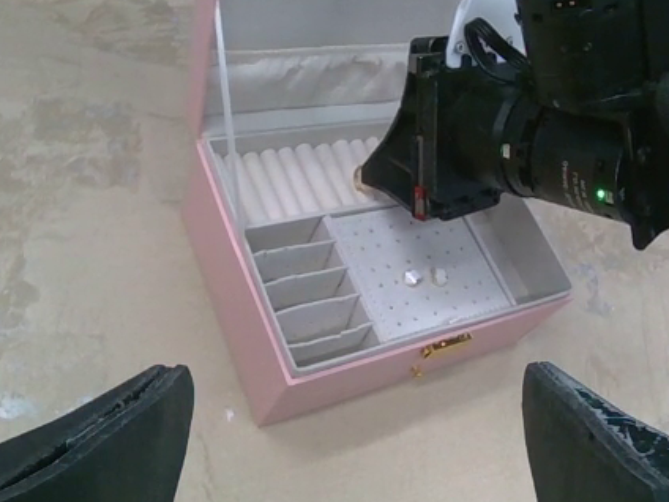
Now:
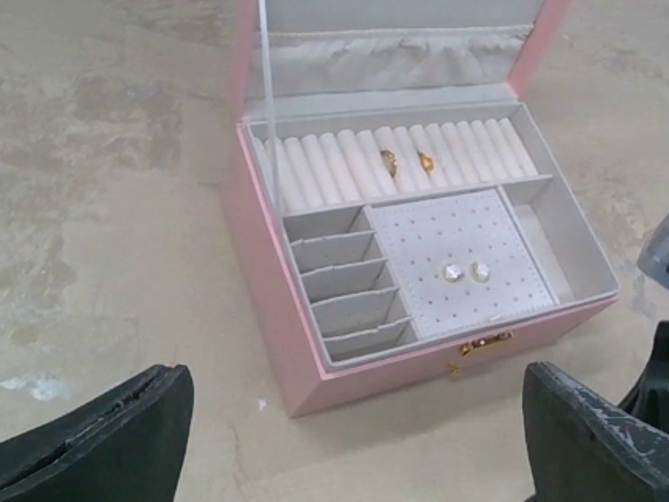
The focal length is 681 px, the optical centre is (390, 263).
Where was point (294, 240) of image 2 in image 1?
[256, 251]
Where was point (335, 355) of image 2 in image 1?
[300, 361]
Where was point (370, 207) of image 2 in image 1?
[329, 217]
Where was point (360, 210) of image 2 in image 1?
[320, 221]
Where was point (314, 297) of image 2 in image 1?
[278, 306]
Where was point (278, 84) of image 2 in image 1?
[236, 101]
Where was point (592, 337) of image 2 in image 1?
[549, 337]
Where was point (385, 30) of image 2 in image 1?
[339, 47]
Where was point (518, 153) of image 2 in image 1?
hidden
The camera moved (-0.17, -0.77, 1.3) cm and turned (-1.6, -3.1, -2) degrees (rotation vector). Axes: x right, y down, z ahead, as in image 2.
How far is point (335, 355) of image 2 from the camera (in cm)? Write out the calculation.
Same point in image 1: (300, 361)
Lens distortion: small
Corrected for the turn = (300, 361) rotated by (1.6, 3.1, 2) degrees = (335, 339)
Shift in y = 339 - 355 = -16 px
Pixels from centre = 339 - 263 = 76 px
Depth = (focal length * move down - pixels from centre * move ahead) / shift = (681 * (-0.77) - 76 * 1.3) / (-16) = (-524.37 - 98.8) / (-16) = -623.17 / (-16) = 38.9 cm
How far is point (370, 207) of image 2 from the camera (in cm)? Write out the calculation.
Same point in image 1: (329, 217)
Lens distortion: small
Corrected for the turn = (329, 217) rotated by (1.6, 3.1, 2) degrees = (368, 197)
Shift in y = 197 - 207 = -10 px
Pixels from centre = 197 - 263 = -66 px
Depth = (focal length * move down - pixels from centre * move ahead) / shift = (681 * (-0.77) - (-66) * 1.3) / (-10) = (-524.37 - (-85.8)) / (-10) = -438.57 / (-10) = 43.9 cm
